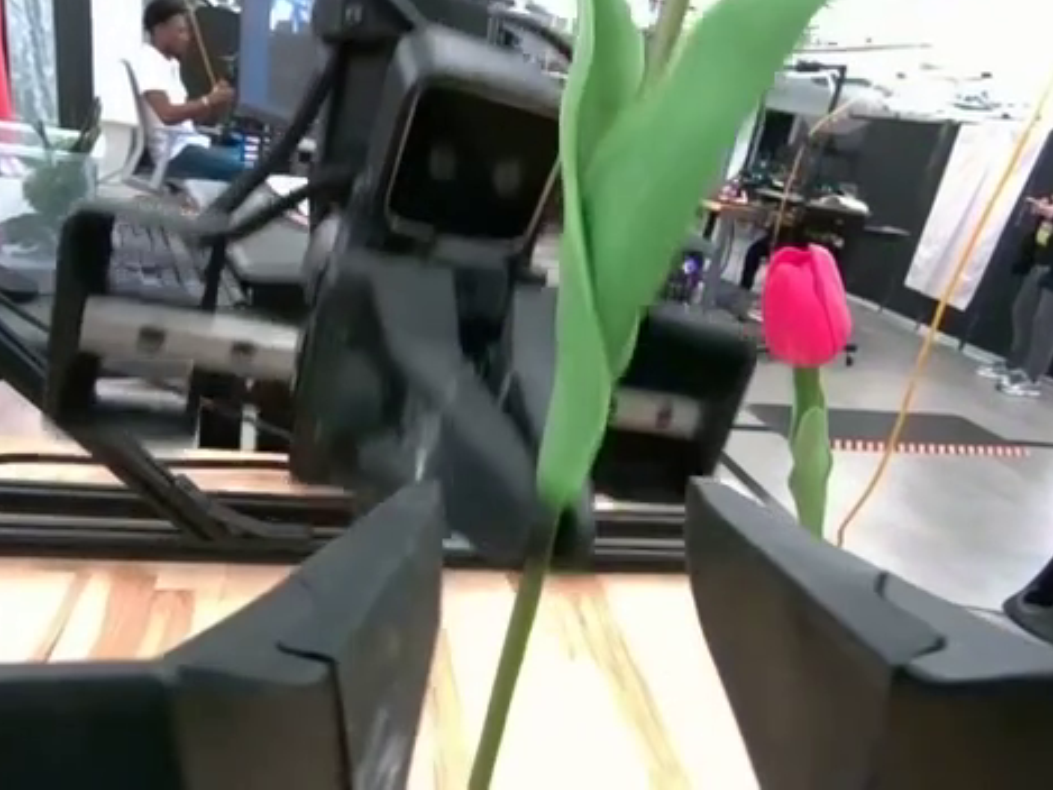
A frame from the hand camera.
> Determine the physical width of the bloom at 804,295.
~31 mm.
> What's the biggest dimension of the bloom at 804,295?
~47 mm.
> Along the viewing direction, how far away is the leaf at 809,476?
~309 mm.
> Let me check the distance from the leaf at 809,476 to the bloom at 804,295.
~79 mm.
